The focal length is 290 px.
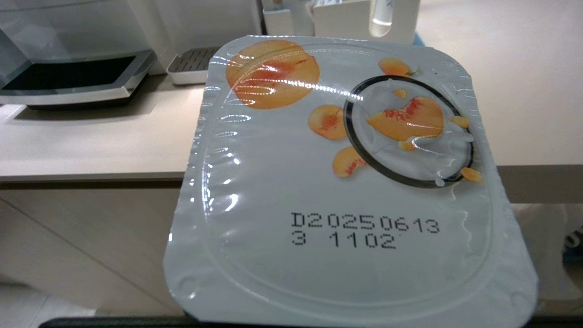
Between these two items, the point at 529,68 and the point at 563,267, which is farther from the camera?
the point at 563,267

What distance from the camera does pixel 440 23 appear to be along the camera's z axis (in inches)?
25.07

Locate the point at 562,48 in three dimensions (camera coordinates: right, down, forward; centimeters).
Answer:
(47.7, -20.4, 51.8)

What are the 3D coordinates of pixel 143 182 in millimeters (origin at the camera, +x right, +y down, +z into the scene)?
(-239, 28, 477)

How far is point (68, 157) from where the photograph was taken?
19.40 inches

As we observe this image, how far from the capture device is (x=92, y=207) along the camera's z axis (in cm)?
52.8

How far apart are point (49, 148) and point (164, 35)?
298 millimetres

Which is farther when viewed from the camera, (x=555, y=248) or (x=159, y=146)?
(x=555, y=248)

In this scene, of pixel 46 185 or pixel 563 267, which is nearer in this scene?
pixel 46 185

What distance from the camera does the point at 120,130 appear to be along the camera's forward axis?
20.68 inches

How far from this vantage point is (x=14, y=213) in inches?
22.45

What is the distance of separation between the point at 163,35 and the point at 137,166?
29.8cm

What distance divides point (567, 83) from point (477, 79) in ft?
0.41

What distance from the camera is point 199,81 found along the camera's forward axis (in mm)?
583

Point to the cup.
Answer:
(346, 182)

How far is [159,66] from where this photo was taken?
2.022 feet

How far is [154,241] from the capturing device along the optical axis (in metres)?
0.61

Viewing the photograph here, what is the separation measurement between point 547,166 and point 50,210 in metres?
0.80
